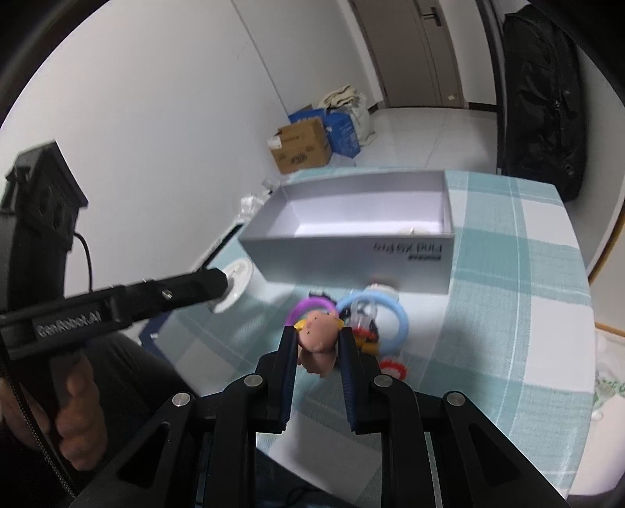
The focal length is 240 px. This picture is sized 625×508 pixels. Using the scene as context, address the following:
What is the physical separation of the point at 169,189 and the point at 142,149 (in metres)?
0.214

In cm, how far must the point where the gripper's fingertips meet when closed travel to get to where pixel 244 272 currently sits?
5.9

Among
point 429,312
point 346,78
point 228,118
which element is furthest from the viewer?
point 346,78

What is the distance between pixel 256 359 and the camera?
7.57 inches

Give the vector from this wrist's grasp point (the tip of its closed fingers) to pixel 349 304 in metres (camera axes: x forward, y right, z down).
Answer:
(0.059, 0.023, -0.011)

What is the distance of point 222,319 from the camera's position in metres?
0.237

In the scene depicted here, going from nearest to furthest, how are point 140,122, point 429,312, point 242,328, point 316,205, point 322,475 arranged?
point 322,475, point 429,312, point 242,328, point 316,205, point 140,122

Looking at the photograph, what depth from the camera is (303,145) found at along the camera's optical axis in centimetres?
104.0

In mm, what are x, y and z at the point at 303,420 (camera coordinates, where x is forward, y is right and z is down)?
(145, -11, 104)

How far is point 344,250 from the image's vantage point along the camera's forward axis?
0.175 metres

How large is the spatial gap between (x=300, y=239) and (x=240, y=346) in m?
0.113

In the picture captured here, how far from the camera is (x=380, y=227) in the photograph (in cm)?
25.0

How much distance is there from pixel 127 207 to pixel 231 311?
80.9 cm

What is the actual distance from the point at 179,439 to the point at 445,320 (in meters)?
0.176

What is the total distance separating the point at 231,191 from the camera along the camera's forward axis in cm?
105.1

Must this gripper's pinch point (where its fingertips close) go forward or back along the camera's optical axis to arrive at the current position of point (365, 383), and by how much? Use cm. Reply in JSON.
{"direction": "back", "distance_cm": 5.2}

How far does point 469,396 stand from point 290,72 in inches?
64.80

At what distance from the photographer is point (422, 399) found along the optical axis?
69mm

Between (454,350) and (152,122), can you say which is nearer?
(454,350)

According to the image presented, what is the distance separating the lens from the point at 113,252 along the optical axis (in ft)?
2.149

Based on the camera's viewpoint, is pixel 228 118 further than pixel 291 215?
Yes

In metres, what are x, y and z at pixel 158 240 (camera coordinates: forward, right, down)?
(0.815, -0.655, -0.126)

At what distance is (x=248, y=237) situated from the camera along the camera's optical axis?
0.222 metres

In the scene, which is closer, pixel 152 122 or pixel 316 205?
pixel 316 205

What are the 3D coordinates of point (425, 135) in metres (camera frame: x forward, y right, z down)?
(1.341, 0.726, -0.934)

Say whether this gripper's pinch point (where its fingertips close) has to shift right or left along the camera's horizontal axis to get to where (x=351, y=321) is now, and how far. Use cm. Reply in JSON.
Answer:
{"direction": "right", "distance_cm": 2.2}

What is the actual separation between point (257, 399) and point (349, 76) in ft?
7.530
